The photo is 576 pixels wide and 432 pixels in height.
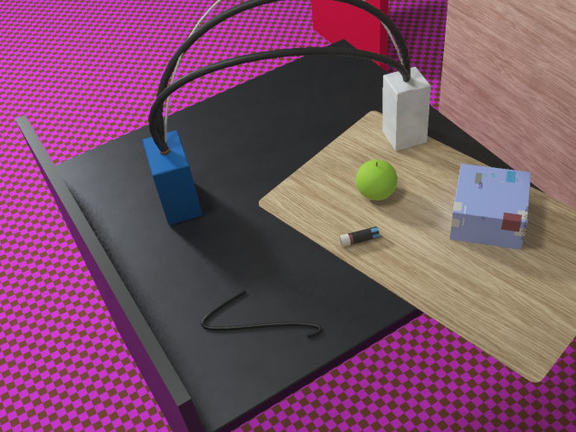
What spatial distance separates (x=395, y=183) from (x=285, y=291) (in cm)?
29.3

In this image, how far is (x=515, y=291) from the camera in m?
1.16

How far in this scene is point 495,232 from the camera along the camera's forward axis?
120.0 cm

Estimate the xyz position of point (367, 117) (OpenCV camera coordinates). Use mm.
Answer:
(170, -210, 1492)

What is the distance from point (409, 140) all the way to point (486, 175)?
0.681 ft

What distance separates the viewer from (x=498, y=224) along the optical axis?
1.18 m

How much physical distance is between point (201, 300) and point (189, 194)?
20.7 centimetres

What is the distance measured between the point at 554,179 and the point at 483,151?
0.50 metres

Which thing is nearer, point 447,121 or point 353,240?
point 353,240

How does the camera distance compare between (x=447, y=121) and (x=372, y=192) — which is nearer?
(x=372, y=192)

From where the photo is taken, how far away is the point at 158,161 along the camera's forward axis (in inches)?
49.46

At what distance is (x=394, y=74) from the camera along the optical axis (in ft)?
4.42

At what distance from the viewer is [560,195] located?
1.80 m

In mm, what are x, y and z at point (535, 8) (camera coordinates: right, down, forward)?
(563, -473, 1582)

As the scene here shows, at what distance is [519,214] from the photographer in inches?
46.25

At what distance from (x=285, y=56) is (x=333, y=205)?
1.028 ft

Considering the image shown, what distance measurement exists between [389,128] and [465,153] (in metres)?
0.16

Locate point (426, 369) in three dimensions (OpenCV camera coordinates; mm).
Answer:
(356, 395, 1790)

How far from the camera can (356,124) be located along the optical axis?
1.48 metres

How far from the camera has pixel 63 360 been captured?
191.2cm
